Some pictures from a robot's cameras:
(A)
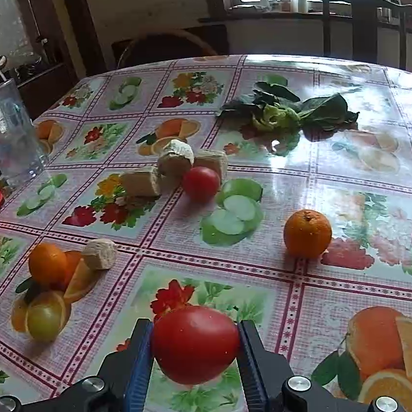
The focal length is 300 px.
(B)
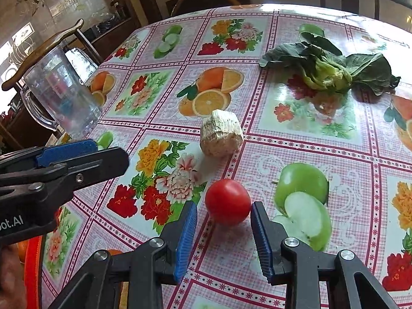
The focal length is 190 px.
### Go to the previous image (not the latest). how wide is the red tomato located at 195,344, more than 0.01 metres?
Yes.

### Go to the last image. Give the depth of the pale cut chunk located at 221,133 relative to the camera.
0.14 metres, roughly.

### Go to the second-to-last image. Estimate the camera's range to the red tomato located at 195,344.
That's 0.10 metres.

